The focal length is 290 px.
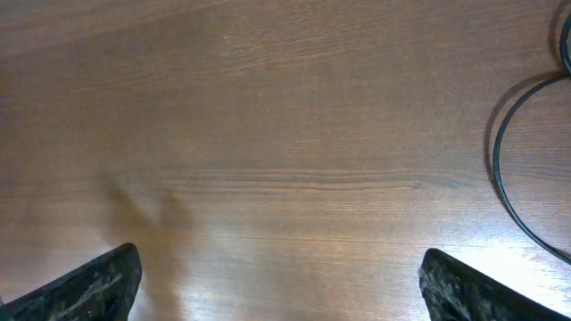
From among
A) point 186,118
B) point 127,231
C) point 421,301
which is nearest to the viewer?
point 421,301

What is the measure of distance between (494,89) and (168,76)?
438 millimetres

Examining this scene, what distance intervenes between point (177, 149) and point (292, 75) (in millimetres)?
212

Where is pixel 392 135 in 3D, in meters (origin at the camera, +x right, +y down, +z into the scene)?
(0.137, -0.030, 0.365)

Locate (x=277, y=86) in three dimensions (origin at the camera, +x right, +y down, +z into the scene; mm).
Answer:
(-9, -101, 399)

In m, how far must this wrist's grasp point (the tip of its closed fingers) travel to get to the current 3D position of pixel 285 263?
0.35

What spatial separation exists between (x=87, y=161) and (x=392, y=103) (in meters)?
0.51

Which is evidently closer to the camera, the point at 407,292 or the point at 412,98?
the point at 412,98

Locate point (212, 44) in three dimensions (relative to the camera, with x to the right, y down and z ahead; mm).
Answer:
(-102, -167, 419)

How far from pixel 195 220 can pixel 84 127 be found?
0.864 feet

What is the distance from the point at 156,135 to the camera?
0.46 m

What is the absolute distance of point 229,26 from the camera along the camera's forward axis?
40.9 cm

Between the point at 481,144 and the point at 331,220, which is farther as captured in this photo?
the point at 331,220

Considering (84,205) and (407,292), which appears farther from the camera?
(84,205)

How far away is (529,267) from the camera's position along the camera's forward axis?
1.112 feet

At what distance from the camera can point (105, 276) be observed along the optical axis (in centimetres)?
7.6

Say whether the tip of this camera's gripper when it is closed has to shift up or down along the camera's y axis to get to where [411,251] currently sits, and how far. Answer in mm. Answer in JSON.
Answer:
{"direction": "down", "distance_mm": 84}

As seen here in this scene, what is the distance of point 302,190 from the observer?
0.41m

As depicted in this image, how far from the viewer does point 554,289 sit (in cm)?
33.4

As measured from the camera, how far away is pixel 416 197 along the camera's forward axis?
36.5 centimetres

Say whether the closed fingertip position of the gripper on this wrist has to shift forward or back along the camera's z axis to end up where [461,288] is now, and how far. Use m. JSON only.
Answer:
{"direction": "back", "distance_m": 0.021}

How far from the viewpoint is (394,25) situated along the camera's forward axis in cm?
35.0

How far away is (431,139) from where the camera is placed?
0.35m

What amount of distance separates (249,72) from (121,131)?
0.805ft

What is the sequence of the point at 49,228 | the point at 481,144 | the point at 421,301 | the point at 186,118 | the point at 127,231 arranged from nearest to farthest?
1. the point at 481,144
2. the point at 421,301
3. the point at 186,118
4. the point at 127,231
5. the point at 49,228

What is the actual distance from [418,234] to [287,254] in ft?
0.59

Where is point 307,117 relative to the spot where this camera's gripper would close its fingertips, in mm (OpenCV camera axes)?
(33, -91, 297)
